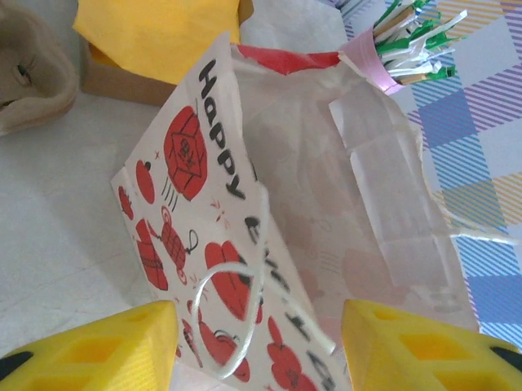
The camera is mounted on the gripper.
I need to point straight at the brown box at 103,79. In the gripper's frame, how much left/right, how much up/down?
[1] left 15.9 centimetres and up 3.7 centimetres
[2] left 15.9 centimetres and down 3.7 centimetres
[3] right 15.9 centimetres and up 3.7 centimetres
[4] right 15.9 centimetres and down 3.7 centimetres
1
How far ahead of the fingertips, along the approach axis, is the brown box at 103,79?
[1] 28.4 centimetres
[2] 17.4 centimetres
1
